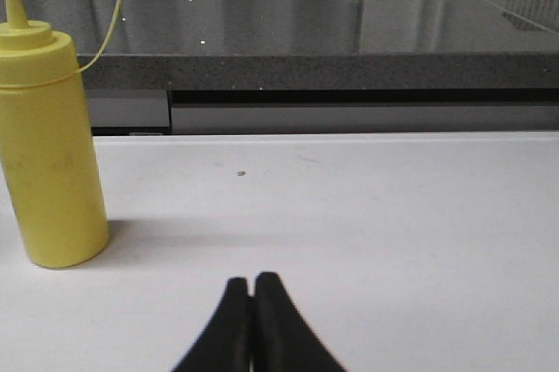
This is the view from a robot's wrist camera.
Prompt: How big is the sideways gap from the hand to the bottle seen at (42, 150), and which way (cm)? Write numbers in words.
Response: left: fourteen centimetres

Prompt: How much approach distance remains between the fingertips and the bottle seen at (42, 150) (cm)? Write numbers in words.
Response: twenty-two centimetres

